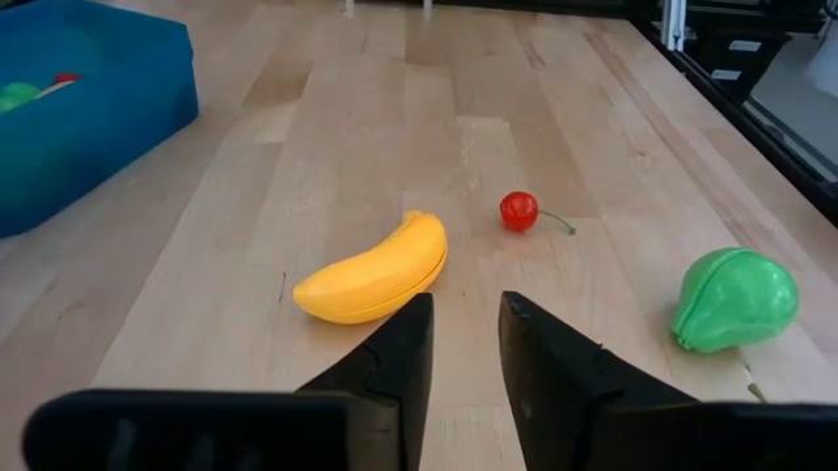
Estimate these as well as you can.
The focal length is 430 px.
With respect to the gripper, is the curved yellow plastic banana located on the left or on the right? left
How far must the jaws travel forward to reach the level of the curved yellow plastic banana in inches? 4
